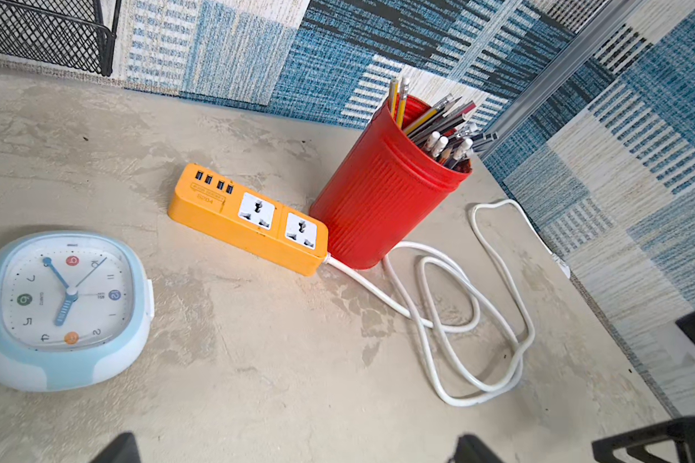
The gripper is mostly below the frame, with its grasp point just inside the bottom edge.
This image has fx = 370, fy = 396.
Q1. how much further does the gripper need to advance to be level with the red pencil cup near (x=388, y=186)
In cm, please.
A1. 28.0 cm.

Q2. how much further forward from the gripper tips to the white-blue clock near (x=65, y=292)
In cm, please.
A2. 13.5 cm.

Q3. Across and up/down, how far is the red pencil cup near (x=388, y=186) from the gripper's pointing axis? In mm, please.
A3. Right 82 mm / down 29 mm.

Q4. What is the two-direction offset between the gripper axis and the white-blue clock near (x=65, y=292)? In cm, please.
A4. Left 14.9 cm / down 4.5 cm.

